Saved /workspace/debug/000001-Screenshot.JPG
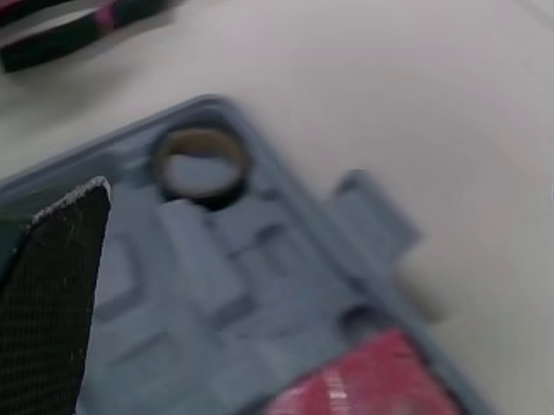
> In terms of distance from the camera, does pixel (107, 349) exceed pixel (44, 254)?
yes
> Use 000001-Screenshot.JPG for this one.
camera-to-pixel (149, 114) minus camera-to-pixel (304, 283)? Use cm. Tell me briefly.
Close to 6.5 cm.
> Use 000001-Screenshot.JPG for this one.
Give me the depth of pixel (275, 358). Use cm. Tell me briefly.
That's 24.1 cm.
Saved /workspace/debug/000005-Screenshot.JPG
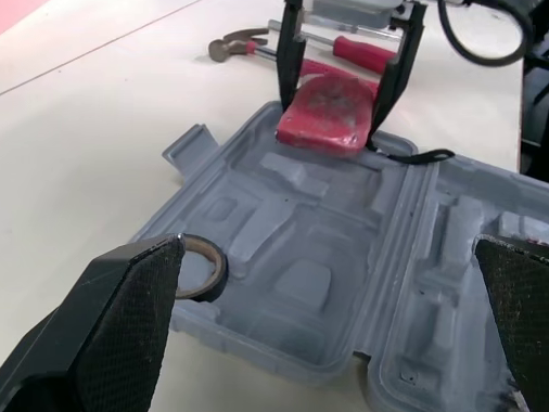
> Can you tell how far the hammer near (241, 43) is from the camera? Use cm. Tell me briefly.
42.9 cm, roughly.
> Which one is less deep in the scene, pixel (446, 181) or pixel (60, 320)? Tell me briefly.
That would be pixel (60, 320).
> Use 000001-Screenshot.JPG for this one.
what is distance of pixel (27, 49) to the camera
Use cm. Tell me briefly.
That's 33.9 cm.
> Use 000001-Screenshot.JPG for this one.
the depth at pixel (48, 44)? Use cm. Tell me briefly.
About 34.2 cm.
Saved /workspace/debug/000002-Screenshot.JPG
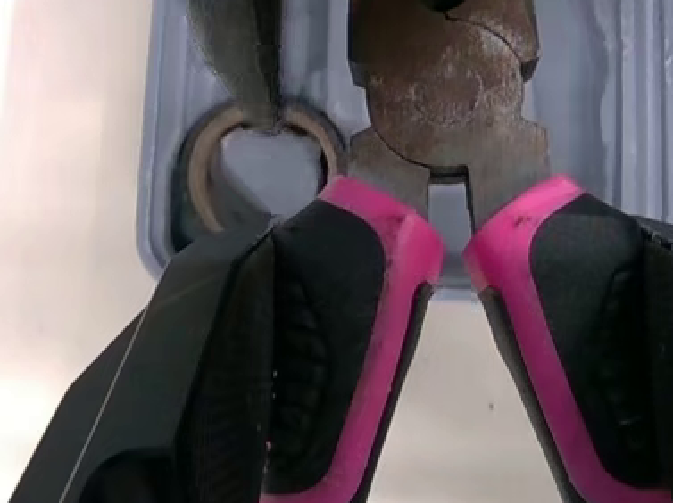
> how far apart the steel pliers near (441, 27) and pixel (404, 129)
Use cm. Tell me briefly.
Estimated: 1.8 cm.
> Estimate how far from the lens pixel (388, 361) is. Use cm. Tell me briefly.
I'd estimate 8.3 cm.
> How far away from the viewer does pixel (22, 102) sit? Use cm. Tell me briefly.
About 19.0 cm.
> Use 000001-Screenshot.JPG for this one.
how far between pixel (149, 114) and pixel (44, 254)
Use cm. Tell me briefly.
Best guess: 25.6 cm.
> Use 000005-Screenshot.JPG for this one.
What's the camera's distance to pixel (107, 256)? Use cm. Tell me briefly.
Estimated at 7.9 cm.
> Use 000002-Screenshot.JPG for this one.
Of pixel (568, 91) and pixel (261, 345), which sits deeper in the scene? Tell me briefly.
Pixel (568, 91) is deeper.
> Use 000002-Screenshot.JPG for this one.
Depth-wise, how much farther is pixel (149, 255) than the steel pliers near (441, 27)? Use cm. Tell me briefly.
By about 6.5 cm.
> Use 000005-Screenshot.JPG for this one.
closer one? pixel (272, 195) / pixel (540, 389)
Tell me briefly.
Pixel (540, 389) is nearer.
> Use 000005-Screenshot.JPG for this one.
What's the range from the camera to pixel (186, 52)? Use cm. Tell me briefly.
42.4 cm.
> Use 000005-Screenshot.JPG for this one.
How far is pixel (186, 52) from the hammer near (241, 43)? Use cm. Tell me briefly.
It comes to 5.5 cm.
